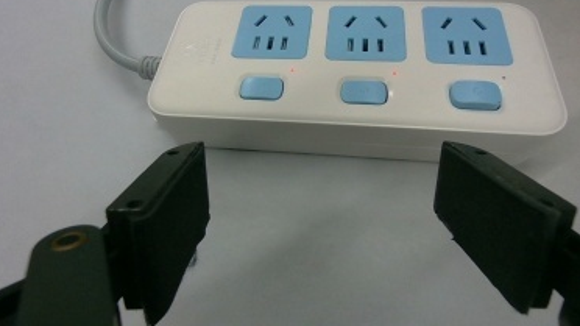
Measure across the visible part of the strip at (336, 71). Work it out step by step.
Real size ≈ 22.8 cm
Opposite edges: (97, 39), (565, 103)
Size in pixels = √((565 − 97)² + (103 − 39)²) = 472 px
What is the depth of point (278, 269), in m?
0.130
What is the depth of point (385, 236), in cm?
13.3
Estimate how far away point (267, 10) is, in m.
0.163
